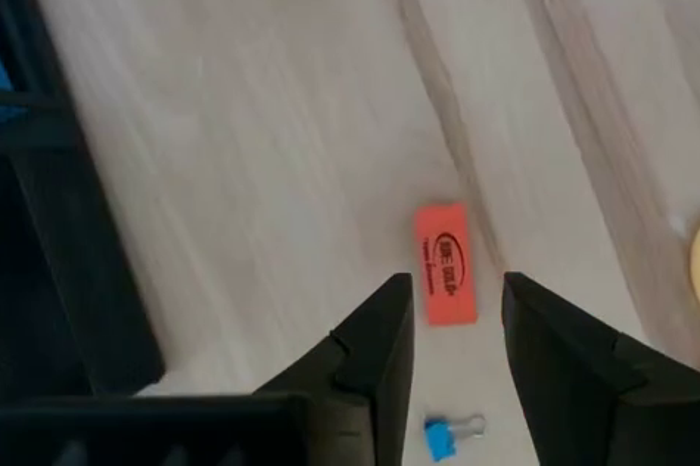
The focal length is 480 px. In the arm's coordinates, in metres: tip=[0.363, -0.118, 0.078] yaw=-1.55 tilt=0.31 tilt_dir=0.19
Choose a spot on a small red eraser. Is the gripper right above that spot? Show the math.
Small red eraser: pixel (447, 285)
Spot straight below the gripper: (447, 245)
Offset right in the picture ≈ 0.001 m
Offset up in the picture ≈ -0.016 m
Picture right, in the arm's axes = (cos(yaw), sin(yaw)) = (cos(-1.55), sin(-1.55)) = (0.021, -1.000)
Picture up, in the arm's axes = (-sin(yaw), cos(yaw)) = (1.000, 0.021)
Move = offset right × picture right + offset up × picture up = 0.001 × (0.021, -1.000) + (-0.016) × (1.000, 0.021) = (-0.016, -0.001) m
Goal = tip + move = (0.363, -0.118) + (-0.016, -0.001) = (0.347, -0.119) m
Distance to move = √((-0.016)² + (-0.001)²) = 0.016 m
Lined up (within 0.02 m)? 0.016 < 0.02, so yes
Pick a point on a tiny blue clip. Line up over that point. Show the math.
Tiny blue clip: pixel (447, 435)
Spot straight below the gripper: (447, 245)
Offset right in the picture ≈ 0.000 m
Offset up in the picture ≈ -0.081 m
Picture right, in the arm's axes = (cos(yaw), sin(yaw)) = (cos(-1.55), sin(-1.55)) = (0.021, -1.000)
Picture up, in the arm's axes = (-sin(yaw), cos(yaw)) = (1.000, 0.021)
Move = offset right × picture right + offset up × picture up = 0.000 × (0.021, -1.000) + (-0.081) × (1.000, 0.021) = (-0.081, -0.002) m
Goal = tip + move = (0.363, -0.118) + (-0.081, -0.002) = (0.282, -0.120) m
Distance to move = √((-0.081)² + (-0.002)²) = 0.081 m
Already lined up (within 0.02 m)? 0.081 ≥ 0.02, so no
